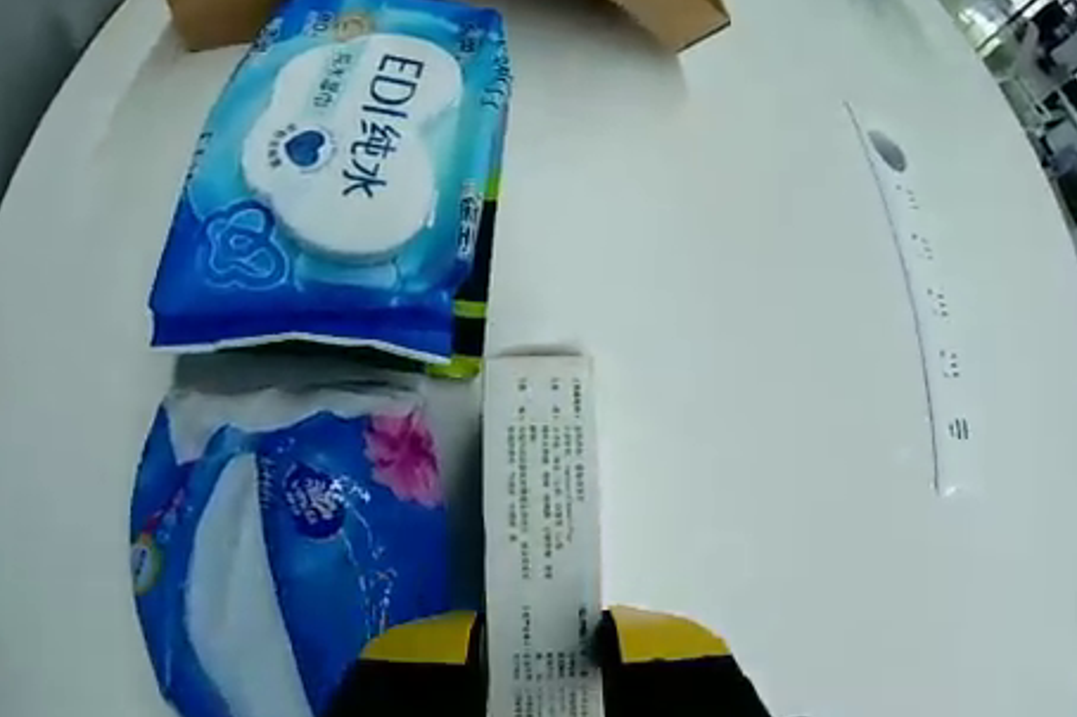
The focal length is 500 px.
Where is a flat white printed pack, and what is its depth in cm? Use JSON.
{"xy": [544, 568], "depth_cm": 11.0}
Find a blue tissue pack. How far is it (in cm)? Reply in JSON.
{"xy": [269, 556], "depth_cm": 10.5}
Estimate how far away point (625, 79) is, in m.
0.233
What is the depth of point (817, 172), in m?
0.250
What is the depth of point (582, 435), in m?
0.122
